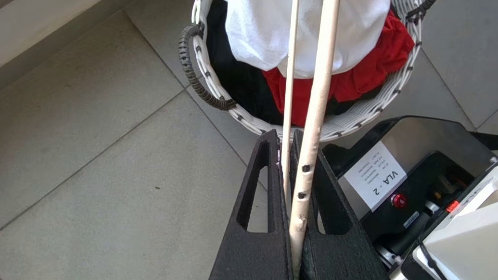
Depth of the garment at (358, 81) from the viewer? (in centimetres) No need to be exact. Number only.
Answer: 51
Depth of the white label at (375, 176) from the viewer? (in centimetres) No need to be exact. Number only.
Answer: 62
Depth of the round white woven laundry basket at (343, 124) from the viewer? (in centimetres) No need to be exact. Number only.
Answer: 54
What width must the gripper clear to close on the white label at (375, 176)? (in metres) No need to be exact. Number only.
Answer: 0.10
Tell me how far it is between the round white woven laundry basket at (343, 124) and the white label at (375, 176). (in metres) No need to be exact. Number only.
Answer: 0.16
